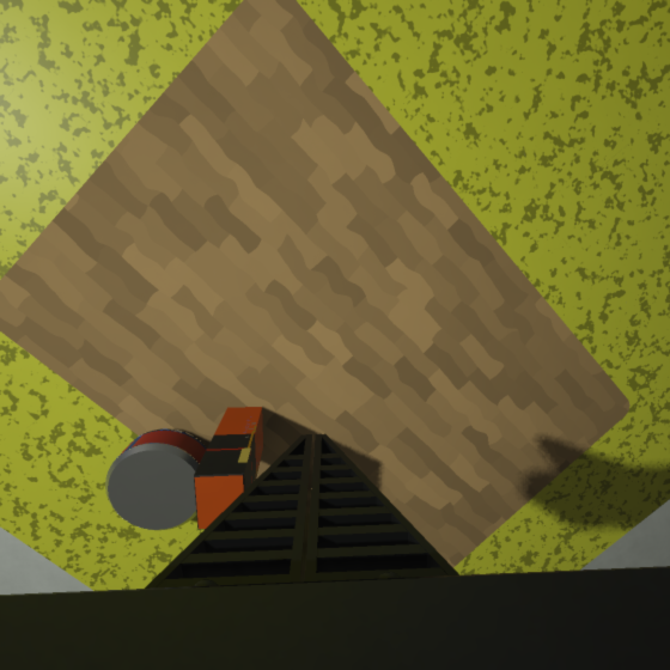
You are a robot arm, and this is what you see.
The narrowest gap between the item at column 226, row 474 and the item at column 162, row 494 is 0.018 m.
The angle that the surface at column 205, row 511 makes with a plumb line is 90 degrees.
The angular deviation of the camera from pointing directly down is 13 degrees.
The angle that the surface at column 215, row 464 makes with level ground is 90 degrees.
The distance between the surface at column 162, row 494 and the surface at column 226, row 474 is 0.121 m.
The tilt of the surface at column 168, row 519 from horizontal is 0 degrees.
